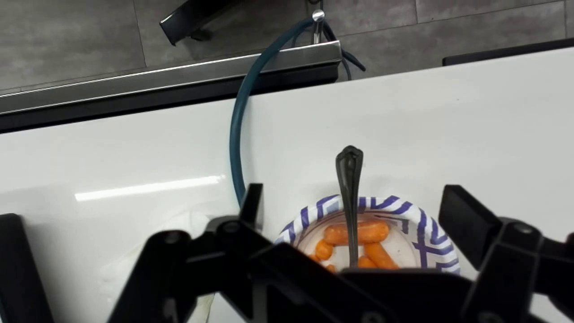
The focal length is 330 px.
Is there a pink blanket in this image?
No.
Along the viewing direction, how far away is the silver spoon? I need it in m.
0.212
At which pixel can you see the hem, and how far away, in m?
Not found.
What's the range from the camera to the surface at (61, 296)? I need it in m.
0.298
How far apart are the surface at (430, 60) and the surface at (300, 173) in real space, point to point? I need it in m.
0.983
